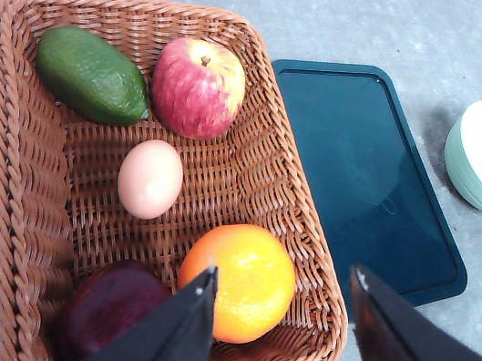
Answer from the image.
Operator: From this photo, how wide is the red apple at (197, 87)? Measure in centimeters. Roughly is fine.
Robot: I'd put it at 7 centimeters.
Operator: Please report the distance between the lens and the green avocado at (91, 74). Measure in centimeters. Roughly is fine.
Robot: Approximately 29 centimeters.
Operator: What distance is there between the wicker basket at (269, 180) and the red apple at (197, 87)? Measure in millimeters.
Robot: 92 millimeters or so.
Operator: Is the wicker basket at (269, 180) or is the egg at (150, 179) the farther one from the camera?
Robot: The wicker basket.
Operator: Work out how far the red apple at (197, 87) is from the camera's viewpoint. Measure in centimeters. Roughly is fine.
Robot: I'd say 30 centimeters.
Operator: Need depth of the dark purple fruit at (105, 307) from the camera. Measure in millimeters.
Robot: Maybe 225 millimeters.
